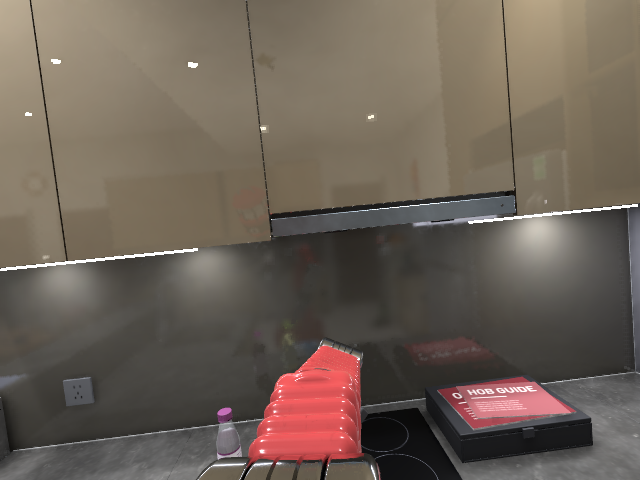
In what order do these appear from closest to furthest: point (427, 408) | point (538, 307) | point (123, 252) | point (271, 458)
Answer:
point (271, 458), point (123, 252), point (427, 408), point (538, 307)

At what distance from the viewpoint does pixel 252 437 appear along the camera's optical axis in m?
1.046

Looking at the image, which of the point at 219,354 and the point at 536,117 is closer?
the point at 536,117

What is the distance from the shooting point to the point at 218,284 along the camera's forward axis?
3.626 feet

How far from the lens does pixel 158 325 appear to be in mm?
1102

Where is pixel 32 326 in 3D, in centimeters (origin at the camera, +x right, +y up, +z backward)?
(-92.8, -27.9, -108.0)

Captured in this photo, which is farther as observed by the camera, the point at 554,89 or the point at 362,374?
the point at 362,374

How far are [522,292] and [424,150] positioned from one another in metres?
0.707

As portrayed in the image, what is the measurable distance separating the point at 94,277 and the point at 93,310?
108 millimetres

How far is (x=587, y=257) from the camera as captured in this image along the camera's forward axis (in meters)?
1.168

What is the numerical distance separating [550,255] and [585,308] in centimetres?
23.1

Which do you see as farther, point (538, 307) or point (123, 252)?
point (538, 307)

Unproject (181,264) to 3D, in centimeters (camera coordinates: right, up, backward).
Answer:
(-45.3, -8.0, -109.6)

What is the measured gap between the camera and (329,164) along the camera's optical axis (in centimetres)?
78.1

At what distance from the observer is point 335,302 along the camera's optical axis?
1129mm

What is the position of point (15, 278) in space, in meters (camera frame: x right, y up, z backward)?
(-0.973, -0.123, -1.070)

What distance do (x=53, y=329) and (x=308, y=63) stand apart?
1.133 m

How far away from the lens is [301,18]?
0.762 m

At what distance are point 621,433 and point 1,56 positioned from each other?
178.0 centimetres

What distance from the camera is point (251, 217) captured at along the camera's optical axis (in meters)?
0.778

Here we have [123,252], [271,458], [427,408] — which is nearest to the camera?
[271,458]

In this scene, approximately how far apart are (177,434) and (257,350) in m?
0.374

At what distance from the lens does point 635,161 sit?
0.820 m
